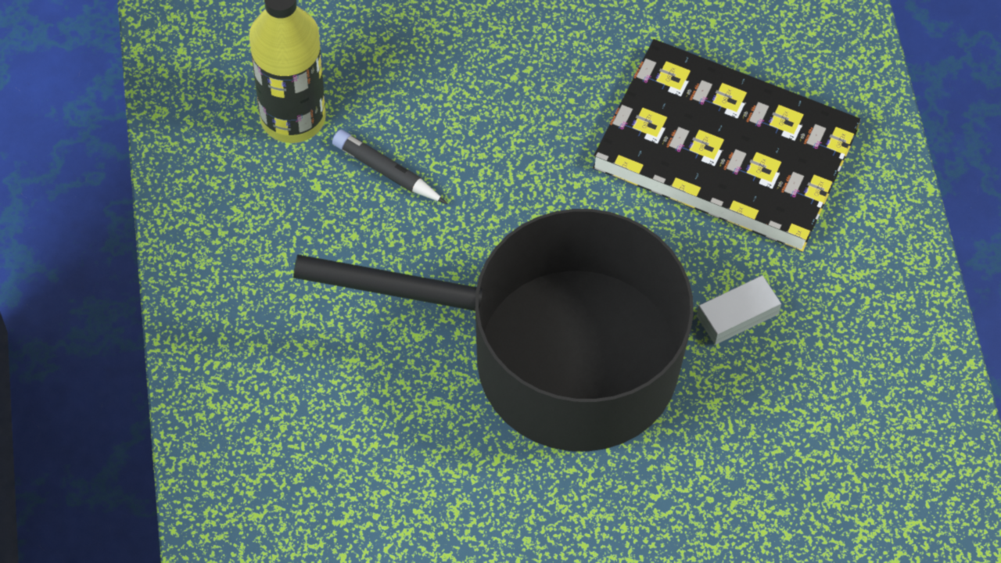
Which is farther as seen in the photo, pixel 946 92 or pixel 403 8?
pixel 946 92

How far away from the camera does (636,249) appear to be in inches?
88.49

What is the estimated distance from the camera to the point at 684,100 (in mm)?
2387

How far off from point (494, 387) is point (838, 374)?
0.336 meters

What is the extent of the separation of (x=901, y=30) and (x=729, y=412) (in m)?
1.243

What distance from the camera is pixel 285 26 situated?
223.4 cm

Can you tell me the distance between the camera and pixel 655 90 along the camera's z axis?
239.2 centimetres

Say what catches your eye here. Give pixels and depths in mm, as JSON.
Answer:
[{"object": "pot", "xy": [563, 324], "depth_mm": 2288}, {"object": "book", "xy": [726, 144], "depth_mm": 2363}]

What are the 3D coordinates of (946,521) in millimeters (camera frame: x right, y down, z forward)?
(413, 222, 2203)

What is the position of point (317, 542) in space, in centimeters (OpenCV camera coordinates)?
(-16.8, 23.9, 218.1)

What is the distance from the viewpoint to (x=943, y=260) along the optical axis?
2.333 metres

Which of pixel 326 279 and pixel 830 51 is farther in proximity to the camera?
pixel 830 51

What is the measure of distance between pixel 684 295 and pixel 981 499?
33.6 centimetres

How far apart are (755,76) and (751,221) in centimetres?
18.2

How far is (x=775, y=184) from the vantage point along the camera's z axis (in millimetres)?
2342

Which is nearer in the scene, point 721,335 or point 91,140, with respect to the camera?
point 721,335

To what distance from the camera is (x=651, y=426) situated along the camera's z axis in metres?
2.243

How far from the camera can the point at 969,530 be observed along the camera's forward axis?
7.214ft
